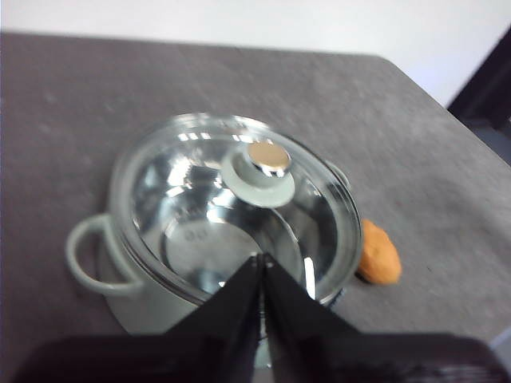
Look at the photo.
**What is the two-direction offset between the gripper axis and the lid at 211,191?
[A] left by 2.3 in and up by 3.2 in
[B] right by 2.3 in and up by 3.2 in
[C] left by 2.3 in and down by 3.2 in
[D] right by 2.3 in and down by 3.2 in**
C

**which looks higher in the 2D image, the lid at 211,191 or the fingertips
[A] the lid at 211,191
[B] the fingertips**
A

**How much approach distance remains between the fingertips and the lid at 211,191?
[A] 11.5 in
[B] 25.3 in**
A

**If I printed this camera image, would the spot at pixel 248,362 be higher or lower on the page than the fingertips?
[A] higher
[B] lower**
B

